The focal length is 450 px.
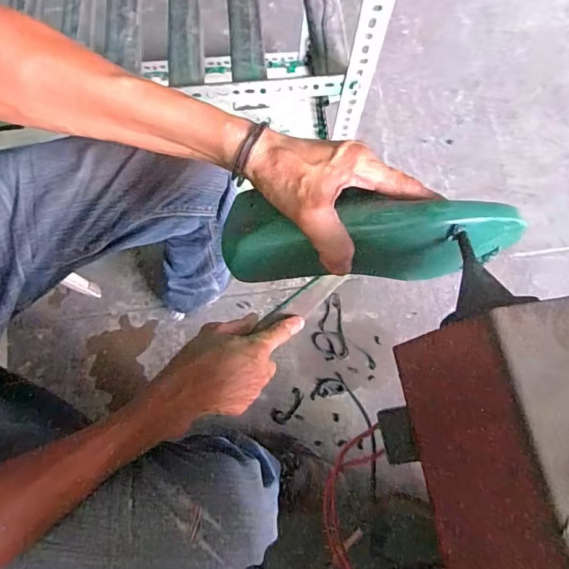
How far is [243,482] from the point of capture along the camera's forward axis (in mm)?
388

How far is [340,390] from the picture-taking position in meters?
0.900

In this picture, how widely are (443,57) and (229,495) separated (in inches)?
48.21

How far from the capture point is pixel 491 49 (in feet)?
3.966

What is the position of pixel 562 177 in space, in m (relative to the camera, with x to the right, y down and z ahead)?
(0.651, -0.251, 1.077)

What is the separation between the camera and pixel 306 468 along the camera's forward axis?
2.561 ft

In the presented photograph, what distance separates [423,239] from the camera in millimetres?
325

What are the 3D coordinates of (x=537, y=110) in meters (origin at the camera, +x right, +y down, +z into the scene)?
(0.632, -0.436, 1.150)

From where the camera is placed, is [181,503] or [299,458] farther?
[299,458]

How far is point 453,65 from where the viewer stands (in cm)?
118.6

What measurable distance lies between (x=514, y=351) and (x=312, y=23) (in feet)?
2.232

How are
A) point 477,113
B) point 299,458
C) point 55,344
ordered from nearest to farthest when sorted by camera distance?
point 299,458 → point 55,344 → point 477,113

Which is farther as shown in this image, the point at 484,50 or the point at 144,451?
the point at 484,50

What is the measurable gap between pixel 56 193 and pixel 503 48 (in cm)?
123.5

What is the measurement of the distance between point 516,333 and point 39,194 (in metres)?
0.448

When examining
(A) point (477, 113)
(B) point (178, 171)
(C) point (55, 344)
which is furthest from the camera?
(A) point (477, 113)

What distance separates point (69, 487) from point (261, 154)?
0.295 m

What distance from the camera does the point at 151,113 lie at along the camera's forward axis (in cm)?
32.2

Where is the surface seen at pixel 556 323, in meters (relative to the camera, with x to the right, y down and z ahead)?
(0.128, 0.019, 0.216)

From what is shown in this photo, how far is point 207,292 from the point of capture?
84.0 centimetres

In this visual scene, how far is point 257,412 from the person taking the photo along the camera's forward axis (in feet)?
2.919

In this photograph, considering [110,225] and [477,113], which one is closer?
[110,225]

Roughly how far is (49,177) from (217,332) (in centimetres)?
24.0
